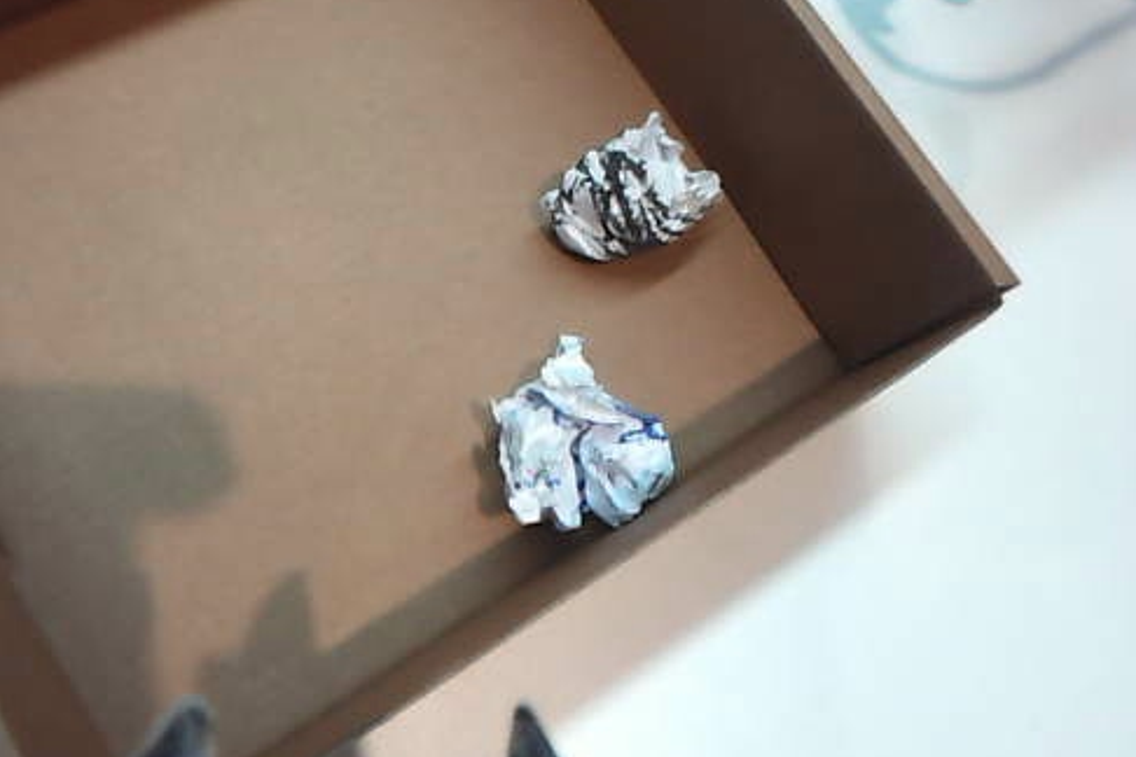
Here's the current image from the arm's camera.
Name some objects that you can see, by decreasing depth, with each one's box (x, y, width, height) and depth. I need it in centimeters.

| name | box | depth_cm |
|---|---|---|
| crumpled paper ball | [540, 112, 180, 150] | 25.1 |
| crumpled paper ball | [491, 334, 182, 196] | 23.9 |

